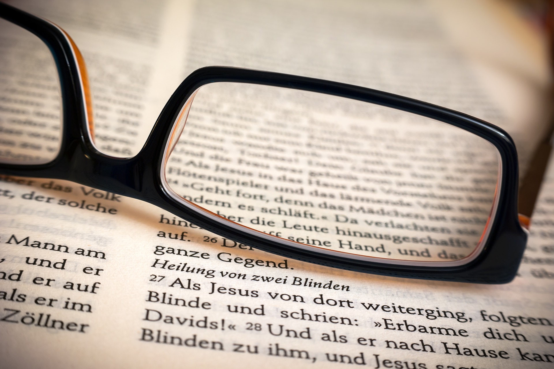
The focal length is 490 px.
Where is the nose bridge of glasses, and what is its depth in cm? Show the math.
Pixel: (109, 172)
Edges: (68, 162), (152, 181)
Size in pixels = √((152 − 68)² + (181 − 162)²) = 86 px
Physical size ≈ 1.2 cm
Depth = focal length × physical size / size in pixels = 490 × 1.2 / 86 = 6.8 cm
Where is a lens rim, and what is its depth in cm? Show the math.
Pixel: (469, 269)
Edges: (161, 116), (524, 235)
Size in pixels = √((524 − 161)² + (235 − 116)²) = 382 px
Physical size ≈ 5.4 cm
Depth = focal length × physical size / size in pixels = 490 × 5.4 / 382 = 6.9 cm
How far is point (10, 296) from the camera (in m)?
0.058
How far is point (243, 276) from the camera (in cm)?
6.6
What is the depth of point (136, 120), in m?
0.092
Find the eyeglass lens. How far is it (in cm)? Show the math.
Pixel: (333, 171)
Edges: (170, 141), (491, 205)
Size in pixels = √((491 − 170)² + (205 − 141)²) = 327 px
Physical size ≈ 5.9 cm
Depth = focal length × physical size / size in pixels = 490 × 5.9 / 327 = 8.8 cm
